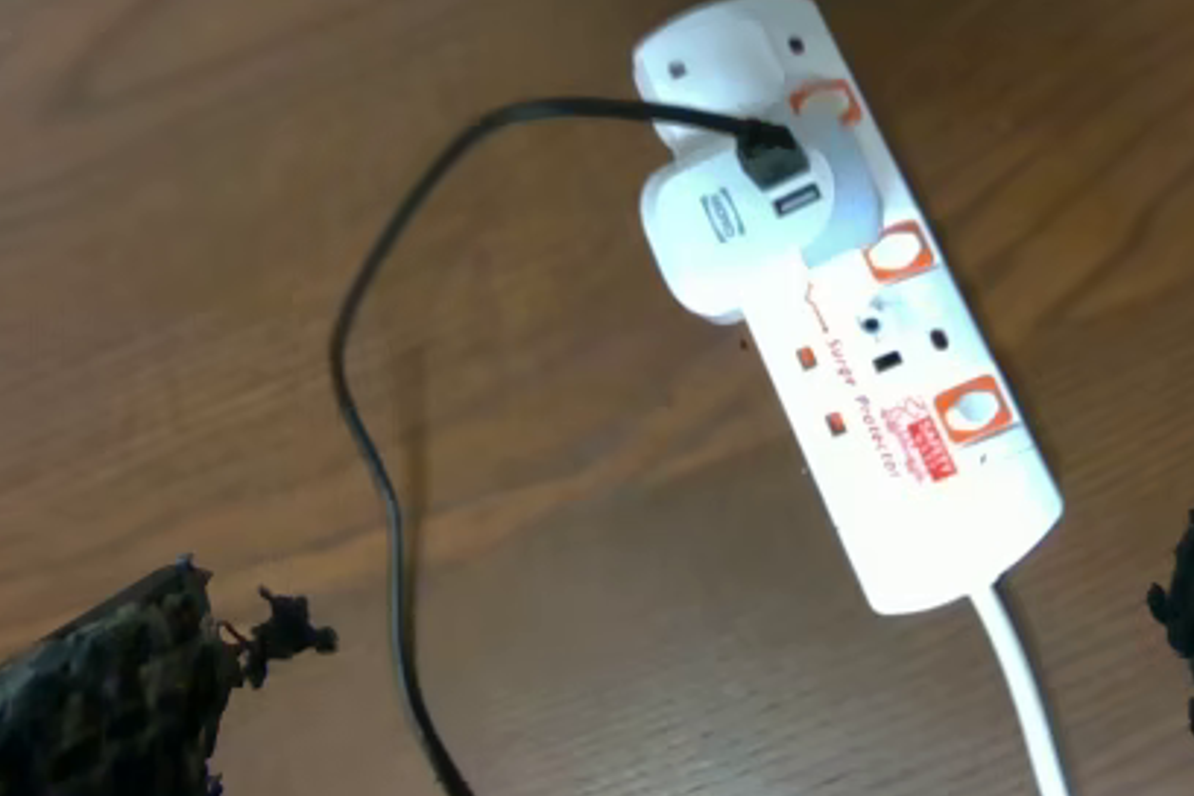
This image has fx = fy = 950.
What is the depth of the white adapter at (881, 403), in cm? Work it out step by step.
Actual size ≈ 6.5 cm
Edges: (800, 444), (986, 351)
Apparent size = √((986 - 800)² + (444 - 351)²) = 208 px
Depth = focal length · actual size / apparent size = 950 · 6.5 / 208 = 29.7 cm
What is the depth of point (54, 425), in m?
0.390
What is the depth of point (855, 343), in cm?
30.1
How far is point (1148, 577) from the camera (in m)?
0.294
